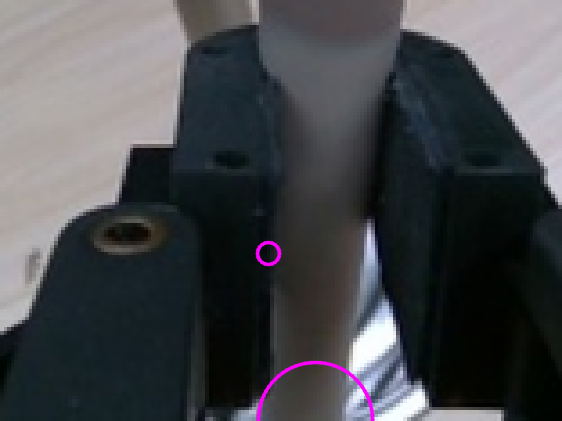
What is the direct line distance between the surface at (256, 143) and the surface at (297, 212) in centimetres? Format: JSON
{"answer_cm": 2.3}
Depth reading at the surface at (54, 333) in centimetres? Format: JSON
{"answer_cm": 6.4}
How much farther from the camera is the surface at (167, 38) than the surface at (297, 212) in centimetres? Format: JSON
{"answer_cm": 31.1}
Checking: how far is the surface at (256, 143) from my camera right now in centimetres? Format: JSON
{"answer_cm": 8.2}
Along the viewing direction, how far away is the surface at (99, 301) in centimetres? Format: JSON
{"answer_cm": 6.7}
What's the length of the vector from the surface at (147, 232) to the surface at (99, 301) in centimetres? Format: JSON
{"answer_cm": 1.1}
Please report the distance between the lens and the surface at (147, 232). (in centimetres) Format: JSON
{"answer_cm": 7.6}
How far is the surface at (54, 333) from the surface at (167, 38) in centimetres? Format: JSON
{"answer_cm": 36.4}
